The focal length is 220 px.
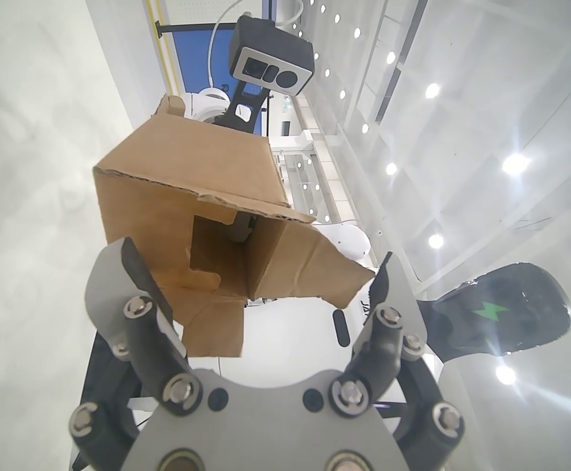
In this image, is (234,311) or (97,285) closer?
(97,285)

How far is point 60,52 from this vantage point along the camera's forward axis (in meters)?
0.283

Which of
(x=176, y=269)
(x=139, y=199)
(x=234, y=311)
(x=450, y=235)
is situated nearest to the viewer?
(x=139, y=199)

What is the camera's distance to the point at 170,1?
1.966 meters

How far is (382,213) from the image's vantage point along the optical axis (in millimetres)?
5101

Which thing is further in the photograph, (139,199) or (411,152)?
(411,152)

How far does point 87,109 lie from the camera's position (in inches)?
13.88

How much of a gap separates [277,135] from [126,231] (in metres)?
7.086

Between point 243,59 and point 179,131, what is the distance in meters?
0.093

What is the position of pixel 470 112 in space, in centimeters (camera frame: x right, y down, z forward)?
(275.3, -183.3, 336.3)

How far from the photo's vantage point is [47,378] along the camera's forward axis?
237mm

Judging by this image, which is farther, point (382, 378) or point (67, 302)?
point (67, 302)

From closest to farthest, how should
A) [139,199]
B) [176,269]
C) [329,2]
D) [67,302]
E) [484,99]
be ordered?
[139,199] < [176,269] < [67,302] < [484,99] < [329,2]

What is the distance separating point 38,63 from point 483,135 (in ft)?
14.969

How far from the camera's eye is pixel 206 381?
2.34 inches

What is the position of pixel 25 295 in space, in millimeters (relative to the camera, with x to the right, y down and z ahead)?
(-312, 72, 223)

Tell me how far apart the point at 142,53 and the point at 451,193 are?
458.2cm

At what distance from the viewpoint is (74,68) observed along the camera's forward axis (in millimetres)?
314

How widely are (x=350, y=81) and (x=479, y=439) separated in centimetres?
750.3

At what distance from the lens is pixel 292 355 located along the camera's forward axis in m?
0.436

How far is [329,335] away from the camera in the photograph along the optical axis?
0.430 m

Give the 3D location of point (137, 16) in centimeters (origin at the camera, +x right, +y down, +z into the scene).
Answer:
(-127.1, -190.6, 172.3)
